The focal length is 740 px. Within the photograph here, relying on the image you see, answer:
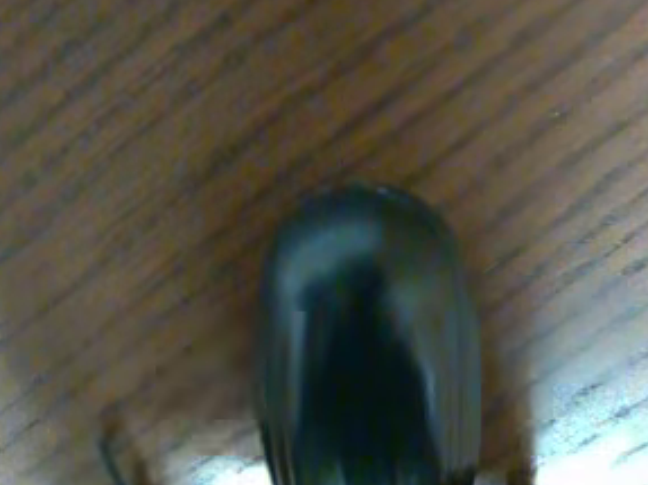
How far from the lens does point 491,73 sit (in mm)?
78

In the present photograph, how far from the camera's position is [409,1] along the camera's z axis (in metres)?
0.076

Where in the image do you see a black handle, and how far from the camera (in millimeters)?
(366,366), 72 millimeters

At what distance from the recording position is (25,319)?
0.286 feet

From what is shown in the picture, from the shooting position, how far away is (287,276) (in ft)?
0.243

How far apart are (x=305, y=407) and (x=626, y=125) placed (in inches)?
1.78

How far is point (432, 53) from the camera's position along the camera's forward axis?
0.077 metres

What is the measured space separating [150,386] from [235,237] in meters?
0.022

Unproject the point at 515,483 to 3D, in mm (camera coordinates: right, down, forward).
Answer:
(25, 31, 92)

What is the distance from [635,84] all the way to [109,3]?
0.055 meters

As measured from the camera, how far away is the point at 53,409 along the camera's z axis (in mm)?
91

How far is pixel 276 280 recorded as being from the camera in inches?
2.98

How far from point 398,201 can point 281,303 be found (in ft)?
0.052

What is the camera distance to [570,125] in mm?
79

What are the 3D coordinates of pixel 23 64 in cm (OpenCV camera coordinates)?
(-3.2, -1.9, 7.9)
